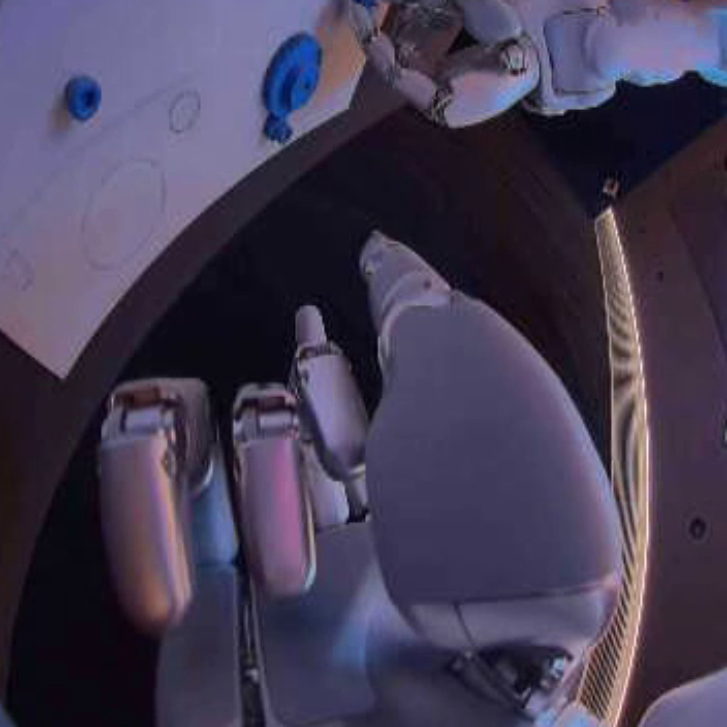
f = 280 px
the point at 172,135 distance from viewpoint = 129 millimeters
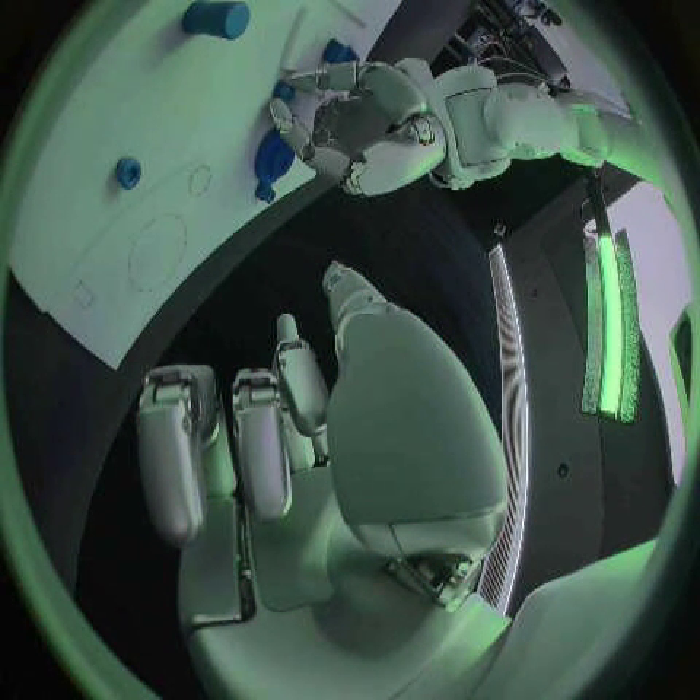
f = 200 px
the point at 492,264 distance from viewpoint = 2208 millimeters
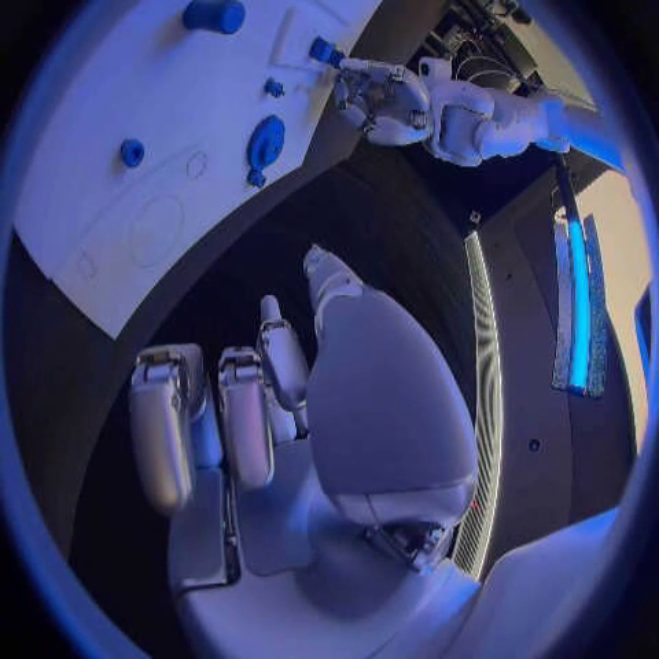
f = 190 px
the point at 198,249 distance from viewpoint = 215 millimeters
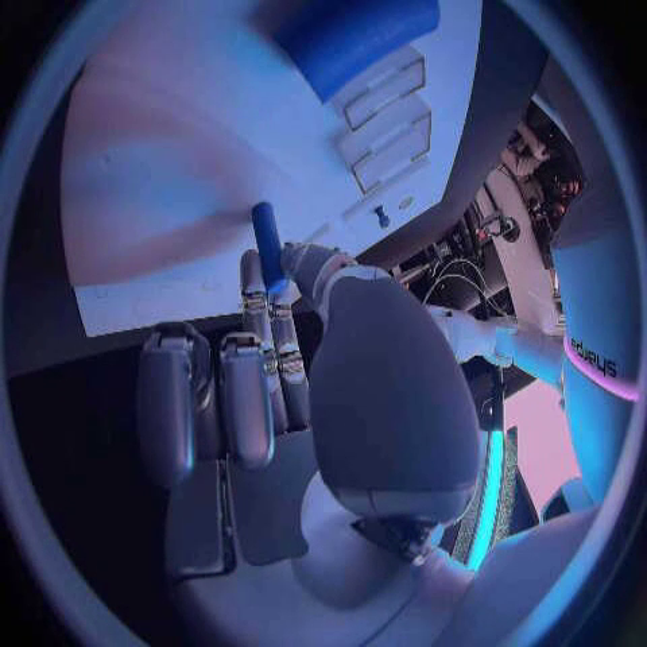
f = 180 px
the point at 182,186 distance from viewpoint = 77 millimeters
